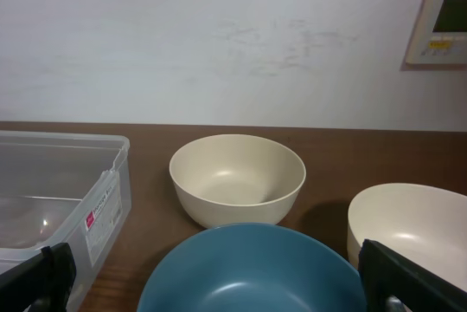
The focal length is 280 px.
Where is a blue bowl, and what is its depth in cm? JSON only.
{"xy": [247, 267], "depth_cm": 26.3}
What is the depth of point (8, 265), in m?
0.197
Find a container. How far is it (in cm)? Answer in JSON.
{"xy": [34, 191], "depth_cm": 40.2}
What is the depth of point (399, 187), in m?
0.312
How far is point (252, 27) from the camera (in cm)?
53.8
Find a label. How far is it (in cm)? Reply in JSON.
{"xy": [101, 217], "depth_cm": 28.3}
